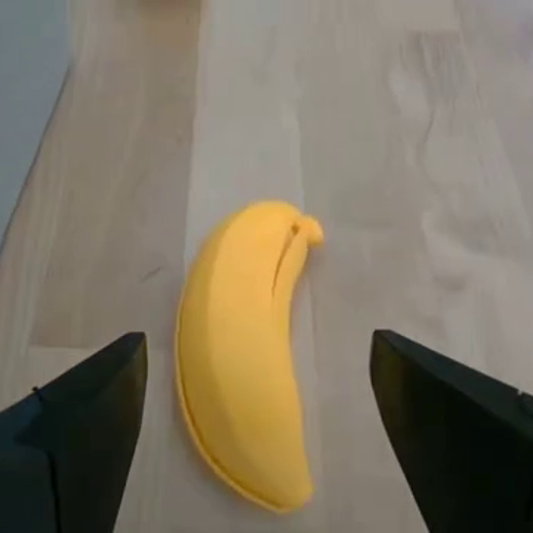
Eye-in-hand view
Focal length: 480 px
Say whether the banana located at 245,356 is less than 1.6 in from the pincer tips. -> Yes
